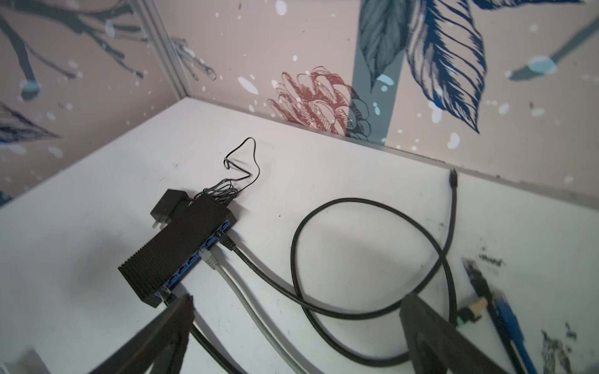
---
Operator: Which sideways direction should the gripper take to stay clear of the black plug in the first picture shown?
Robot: Right
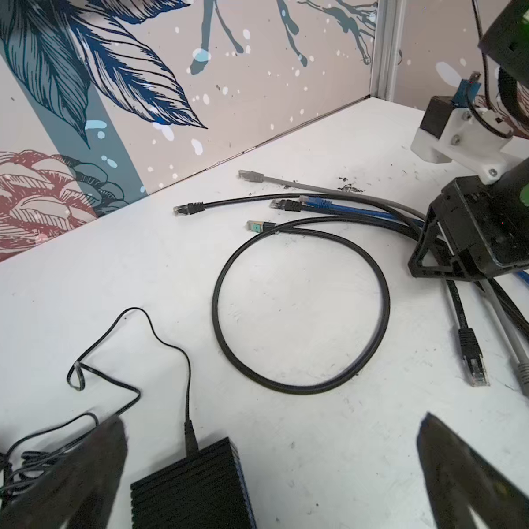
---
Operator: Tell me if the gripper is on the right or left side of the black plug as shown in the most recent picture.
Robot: Left
